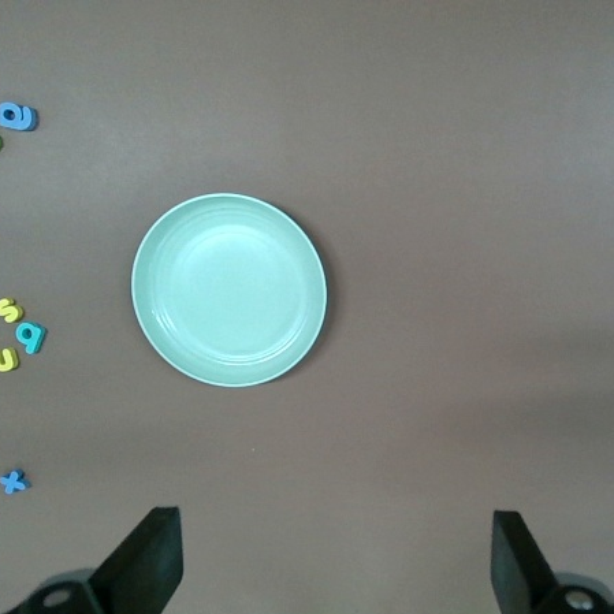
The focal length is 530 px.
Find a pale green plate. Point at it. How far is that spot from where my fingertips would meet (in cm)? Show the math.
Where the fingertips would meet: at (342, 522), depth ~ 16.4 cm
Pale green plate: at (230, 290), depth ~ 55.9 cm
Forward = object depth - fingertip depth = 55.9 - 16.4 = 39.5 cm
Right of the fingertips ~ -14.4 cm
Down from the fingertips ~ -10.2 cm
Distance = sqrt(forward**2 + right**2 + down**2) = sqrt(39.5**2 + (-14.4)**2 + (-10.2)**2) = 43.3 cm
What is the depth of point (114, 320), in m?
0.570
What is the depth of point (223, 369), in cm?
56.9
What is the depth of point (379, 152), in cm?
53.5
